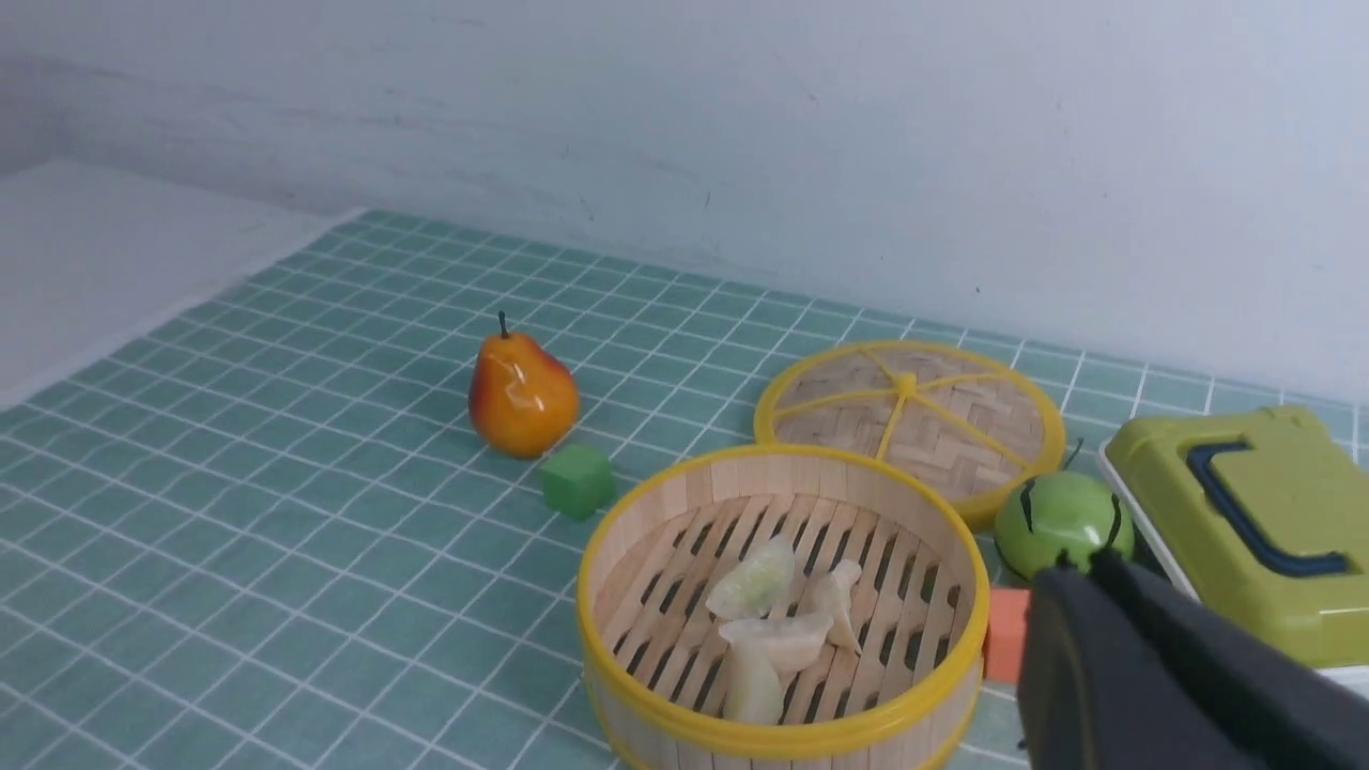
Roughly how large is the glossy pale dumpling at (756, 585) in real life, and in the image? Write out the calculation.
True size ≈ 5.6 cm
Edge pixels: (722, 617), (793, 551)
Size in pixels = sqrt((793 - 722)^2 + (617 - 551)^2) = 97 px
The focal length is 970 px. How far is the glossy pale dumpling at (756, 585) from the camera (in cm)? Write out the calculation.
Distance from the camera = focal length * true size / size in pixels = 970 * 5.6 / 97 = 56.0 cm
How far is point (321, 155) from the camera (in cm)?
115.5
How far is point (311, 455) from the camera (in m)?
0.762
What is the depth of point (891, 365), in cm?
76.1
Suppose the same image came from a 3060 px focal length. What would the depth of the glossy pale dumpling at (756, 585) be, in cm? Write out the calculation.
Distance from the camera = focal length * true size / size in pixels = 3060 * 5.6 / 97 = 176.7 cm
